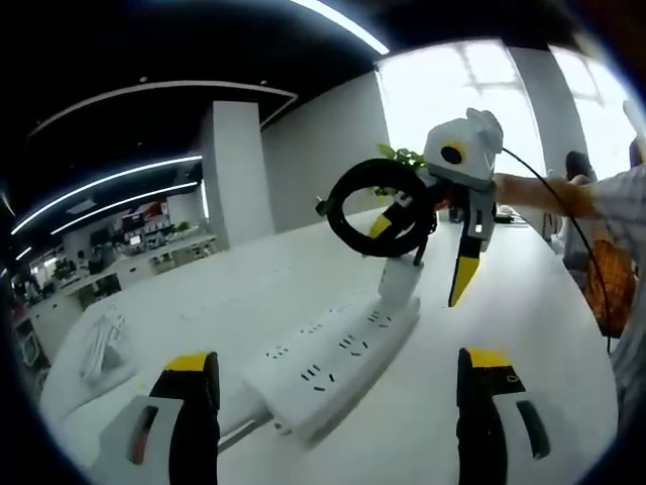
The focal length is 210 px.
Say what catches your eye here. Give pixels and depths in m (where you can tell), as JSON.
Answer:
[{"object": "charger", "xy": [399, 285], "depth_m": 0.222}, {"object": "bright window", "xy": [454, 86]}, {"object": "pillar", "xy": [237, 172], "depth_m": 2.681}, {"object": "plant", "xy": [402, 157], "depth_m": 0.852}, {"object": "strip", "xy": [333, 364], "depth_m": 0.155}, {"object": "desk", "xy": [525, 313]}]

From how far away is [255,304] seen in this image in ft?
1.111

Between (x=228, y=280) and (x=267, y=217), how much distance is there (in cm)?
289.6

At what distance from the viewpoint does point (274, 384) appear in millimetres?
135

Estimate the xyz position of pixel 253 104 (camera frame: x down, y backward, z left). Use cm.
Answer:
(-237.2, -258.0, 124.4)

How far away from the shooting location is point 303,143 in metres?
2.920

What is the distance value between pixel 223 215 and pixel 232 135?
3.887 ft

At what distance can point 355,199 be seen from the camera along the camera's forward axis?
8.874 feet

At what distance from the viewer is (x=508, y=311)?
0.197 meters

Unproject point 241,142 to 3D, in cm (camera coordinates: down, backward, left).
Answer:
(-165.2, -262.5, 134.0)

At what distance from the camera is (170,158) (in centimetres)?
324.0

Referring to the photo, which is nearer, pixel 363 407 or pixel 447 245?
pixel 363 407

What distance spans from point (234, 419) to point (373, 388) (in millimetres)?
123

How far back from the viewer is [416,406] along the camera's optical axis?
125 millimetres

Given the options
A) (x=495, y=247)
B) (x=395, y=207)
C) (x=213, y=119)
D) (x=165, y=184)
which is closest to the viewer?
(x=395, y=207)

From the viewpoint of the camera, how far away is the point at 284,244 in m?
0.809

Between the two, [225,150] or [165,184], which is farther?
[165,184]

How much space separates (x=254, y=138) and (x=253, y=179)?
655mm
